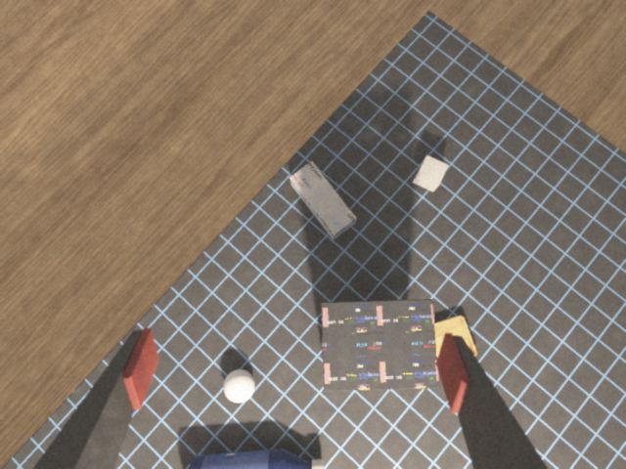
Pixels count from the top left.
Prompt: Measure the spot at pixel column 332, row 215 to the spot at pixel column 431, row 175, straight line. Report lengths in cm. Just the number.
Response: 15

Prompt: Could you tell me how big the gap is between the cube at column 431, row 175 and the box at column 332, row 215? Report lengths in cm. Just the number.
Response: 10

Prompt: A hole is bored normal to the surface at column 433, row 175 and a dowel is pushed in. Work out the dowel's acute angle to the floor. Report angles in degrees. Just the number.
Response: 89

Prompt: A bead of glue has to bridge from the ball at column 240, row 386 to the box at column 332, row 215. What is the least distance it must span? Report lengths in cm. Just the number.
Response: 21

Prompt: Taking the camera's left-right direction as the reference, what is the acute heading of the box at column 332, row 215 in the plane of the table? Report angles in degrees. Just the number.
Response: 53

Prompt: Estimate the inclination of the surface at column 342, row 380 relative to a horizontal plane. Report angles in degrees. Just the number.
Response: 0

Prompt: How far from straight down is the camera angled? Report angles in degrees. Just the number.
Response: 11

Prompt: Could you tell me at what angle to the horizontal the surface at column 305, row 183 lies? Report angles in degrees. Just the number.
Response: 0

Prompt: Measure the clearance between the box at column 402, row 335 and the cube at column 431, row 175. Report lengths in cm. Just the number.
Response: 17

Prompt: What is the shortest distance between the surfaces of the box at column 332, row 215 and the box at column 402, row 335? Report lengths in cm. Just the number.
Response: 9

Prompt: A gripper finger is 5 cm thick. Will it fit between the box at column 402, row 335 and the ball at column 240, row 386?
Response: yes

